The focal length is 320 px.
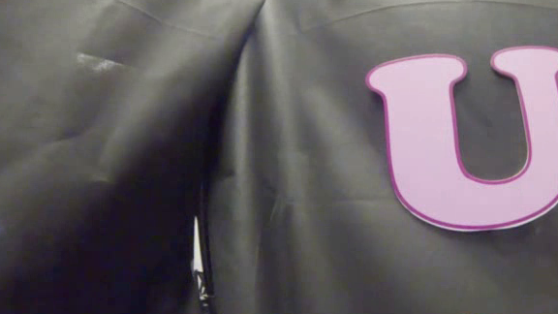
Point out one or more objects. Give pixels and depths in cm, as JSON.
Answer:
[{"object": "black cloth wall", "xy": [340, 238], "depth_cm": 42.4}]

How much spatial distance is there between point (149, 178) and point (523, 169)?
1.496 feet

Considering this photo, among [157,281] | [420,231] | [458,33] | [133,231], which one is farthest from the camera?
[458,33]

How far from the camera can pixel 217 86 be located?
439 millimetres

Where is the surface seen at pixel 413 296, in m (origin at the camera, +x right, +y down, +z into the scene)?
(0.168, 0.212, 0.354)

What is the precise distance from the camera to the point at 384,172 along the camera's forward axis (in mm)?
427

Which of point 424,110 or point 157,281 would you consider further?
point 424,110

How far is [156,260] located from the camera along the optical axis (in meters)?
0.345

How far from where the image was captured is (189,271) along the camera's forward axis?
403 millimetres

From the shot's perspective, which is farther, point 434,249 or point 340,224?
point 340,224

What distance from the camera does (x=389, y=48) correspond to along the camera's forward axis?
469 mm

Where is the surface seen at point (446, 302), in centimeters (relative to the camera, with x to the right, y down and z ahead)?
(20.8, 22.1, 33.1)

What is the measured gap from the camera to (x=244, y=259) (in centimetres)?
37.6

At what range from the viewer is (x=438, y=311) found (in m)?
0.331

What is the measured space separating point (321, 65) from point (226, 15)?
19.7 cm

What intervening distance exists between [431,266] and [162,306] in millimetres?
359

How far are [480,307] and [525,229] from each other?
13.9 centimetres

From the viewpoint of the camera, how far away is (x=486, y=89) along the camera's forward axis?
1.218 feet
